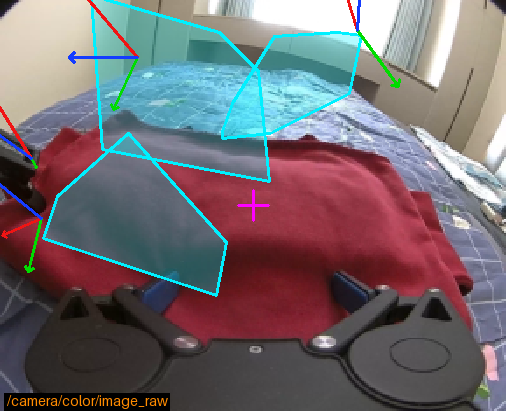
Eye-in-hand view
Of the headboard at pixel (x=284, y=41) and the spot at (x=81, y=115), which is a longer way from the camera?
The headboard at pixel (x=284, y=41), it's more distant.

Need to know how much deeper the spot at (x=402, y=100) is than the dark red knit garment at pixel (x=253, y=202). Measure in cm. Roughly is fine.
116 cm behind.

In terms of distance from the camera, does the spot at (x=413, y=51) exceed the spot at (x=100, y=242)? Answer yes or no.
Yes.

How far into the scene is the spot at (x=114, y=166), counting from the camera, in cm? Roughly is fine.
Roughly 19 cm from the viewpoint.

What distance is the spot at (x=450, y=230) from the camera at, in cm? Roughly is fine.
The depth is 25 cm.

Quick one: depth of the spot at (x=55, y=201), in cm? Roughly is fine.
That's 15 cm.

